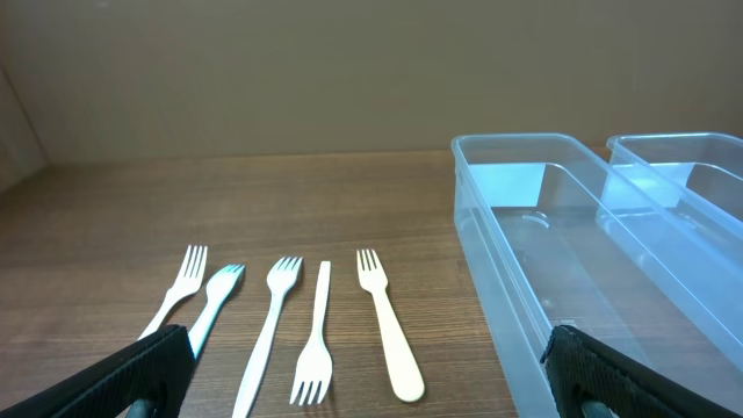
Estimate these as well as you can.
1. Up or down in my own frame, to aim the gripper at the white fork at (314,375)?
down
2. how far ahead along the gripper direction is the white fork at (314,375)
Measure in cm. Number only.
12.3
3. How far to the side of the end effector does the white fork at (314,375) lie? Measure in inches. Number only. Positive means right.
-1.7
